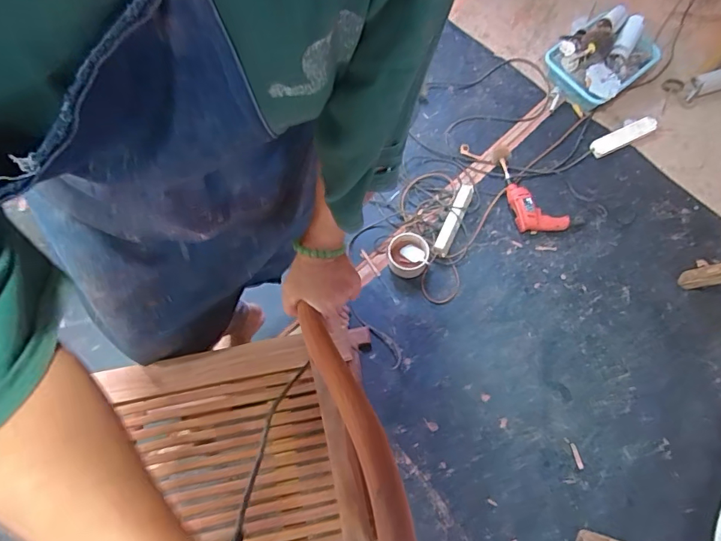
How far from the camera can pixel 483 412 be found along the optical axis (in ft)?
4.050

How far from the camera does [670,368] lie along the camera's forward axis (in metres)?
1.226

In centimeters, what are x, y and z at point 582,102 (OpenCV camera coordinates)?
(77.8, -58.3, 153.3)

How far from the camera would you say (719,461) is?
1080 mm

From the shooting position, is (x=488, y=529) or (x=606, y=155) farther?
(x=606, y=155)

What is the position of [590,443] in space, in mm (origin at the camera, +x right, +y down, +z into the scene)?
(626, 470, 1163)

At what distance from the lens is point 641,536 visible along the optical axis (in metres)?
1.081

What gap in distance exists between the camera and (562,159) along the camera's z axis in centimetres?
151.5

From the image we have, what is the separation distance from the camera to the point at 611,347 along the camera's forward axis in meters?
1.264

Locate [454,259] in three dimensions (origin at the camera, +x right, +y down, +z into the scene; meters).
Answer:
(0.300, -0.031, 1.399)

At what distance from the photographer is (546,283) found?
1.357m

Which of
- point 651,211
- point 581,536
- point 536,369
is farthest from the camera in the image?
point 651,211

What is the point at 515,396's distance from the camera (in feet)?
4.089

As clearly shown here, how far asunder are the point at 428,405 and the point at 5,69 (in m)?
1.192

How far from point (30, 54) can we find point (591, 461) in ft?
4.429

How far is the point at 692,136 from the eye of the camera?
1508 mm

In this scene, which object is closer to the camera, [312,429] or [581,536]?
[312,429]

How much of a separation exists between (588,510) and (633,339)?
0.493 meters

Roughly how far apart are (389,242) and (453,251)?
0.203 metres

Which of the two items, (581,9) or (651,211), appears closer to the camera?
(651,211)

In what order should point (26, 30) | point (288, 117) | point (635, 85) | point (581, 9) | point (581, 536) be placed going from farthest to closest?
point (581, 9)
point (635, 85)
point (581, 536)
point (288, 117)
point (26, 30)

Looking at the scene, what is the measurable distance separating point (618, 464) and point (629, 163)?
97.3 cm

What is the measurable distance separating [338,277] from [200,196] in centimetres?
20.3
